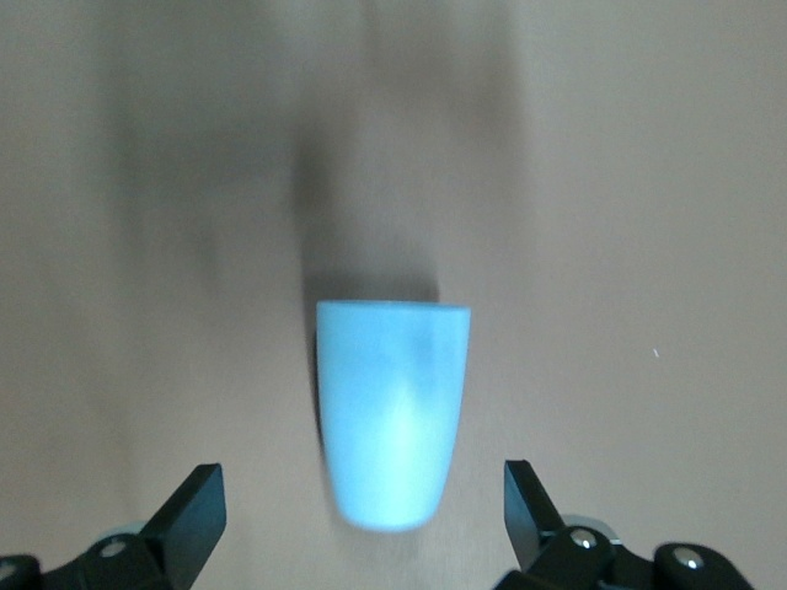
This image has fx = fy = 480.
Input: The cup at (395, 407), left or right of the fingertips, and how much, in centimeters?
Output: right by 1.1 cm
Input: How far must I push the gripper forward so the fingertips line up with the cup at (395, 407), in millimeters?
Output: about 52 mm
